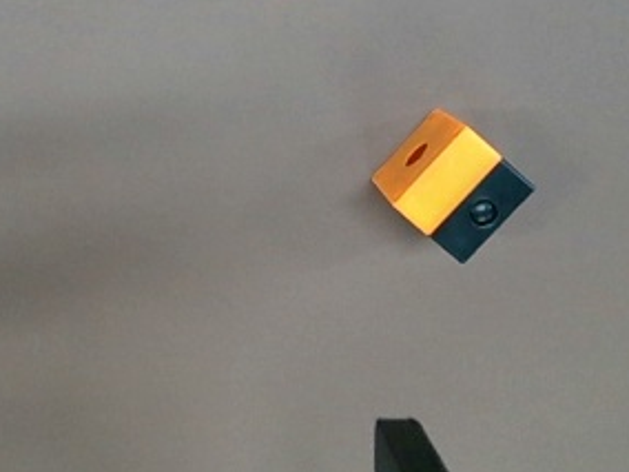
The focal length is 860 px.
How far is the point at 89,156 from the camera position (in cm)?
61.8

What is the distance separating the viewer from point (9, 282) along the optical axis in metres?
0.641

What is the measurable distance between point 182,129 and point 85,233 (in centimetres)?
11.0

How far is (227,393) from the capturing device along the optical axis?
69.4 cm

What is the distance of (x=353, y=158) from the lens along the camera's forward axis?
0.645 m

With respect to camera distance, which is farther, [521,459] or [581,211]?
[521,459]

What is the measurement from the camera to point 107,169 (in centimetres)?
62.3

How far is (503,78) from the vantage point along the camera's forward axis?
2.100 ft

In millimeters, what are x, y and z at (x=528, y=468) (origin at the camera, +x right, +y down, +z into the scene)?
(166, 182, 746)

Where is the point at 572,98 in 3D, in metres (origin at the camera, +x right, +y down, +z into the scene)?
(0.186, -0.102, 0.652)

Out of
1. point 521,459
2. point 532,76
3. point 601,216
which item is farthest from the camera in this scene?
point 521,459

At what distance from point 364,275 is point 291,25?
19.9cm

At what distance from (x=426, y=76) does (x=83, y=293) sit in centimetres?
30.5

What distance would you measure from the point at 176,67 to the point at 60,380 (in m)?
0.264

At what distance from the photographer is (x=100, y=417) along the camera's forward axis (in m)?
0.687

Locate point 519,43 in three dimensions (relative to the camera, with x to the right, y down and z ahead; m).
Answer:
(0.146, -0.140, 0.633)

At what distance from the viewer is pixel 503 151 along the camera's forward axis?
658mm

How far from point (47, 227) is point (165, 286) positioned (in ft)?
0.330

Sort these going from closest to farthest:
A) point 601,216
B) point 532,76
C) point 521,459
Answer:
point 532,76 < point 601,216 < point 521,459

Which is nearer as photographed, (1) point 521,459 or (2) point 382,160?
(2) point 382,160

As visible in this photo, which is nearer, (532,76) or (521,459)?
(532,76)

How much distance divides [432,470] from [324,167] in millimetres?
513

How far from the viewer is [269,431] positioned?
70.8 centimetres
